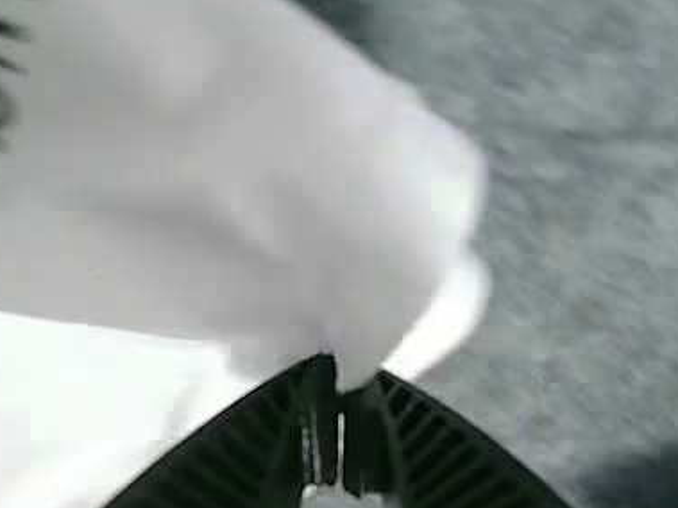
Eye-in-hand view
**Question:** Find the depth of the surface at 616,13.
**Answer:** The surface at 616,13 sits about 13.0 cm away.

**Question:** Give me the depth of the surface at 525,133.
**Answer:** Close to 14.1 cm.

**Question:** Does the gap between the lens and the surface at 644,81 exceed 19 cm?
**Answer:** No.

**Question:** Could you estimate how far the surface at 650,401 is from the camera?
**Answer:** I'd estimate 16.5 cm.

